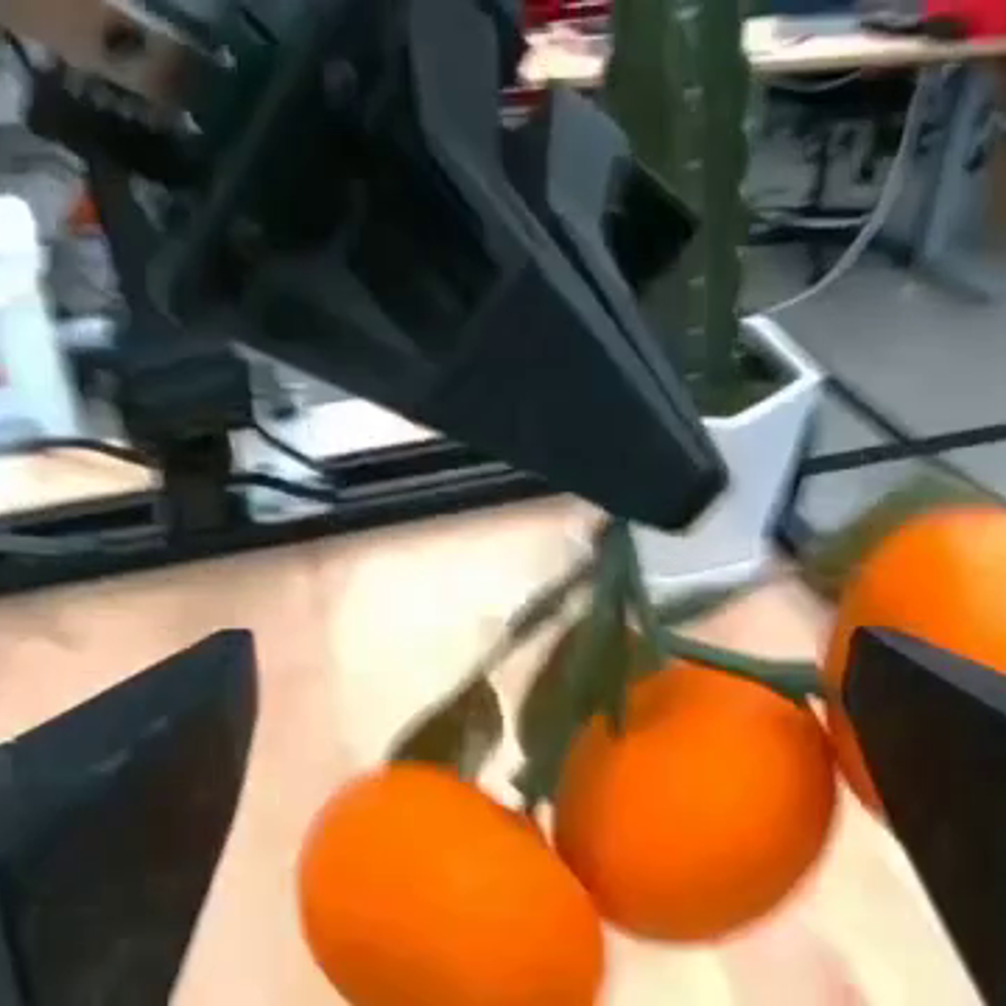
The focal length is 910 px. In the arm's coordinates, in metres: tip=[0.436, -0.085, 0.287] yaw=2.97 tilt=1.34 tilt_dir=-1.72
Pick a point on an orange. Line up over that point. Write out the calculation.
Orange: at (697, 797)
Where the gripper would land: (553, 804)
Error right in the picture ≈ 0.019 m
Error up in the picture ≈ -0.004 m
Picture right, in the arm's axes = (cos(yaw), sin(yaw)) = (cos(2.97), sin(2.97)) = (-0.985, 0.171)
Picture up, in the arm's axes = (-sin(yaw), cos(yaw)) = (-0.171, -0.985)
Move = error right × picture right + error up × picture up = 0.019 × (-0.985, 0.171) + (-0.004) × (-0.171, -0.985) = (-0.018, 0.007) m
New position = tip + move = (0.436, -0.085) + (-0.018, 0.007) = (0.418, -0.078) m
Distance to move = √((-0.018)² + 0.007²) = 0.019 m
Already lined up (within 0.02 m)? 0.019 < 0.02, so yes
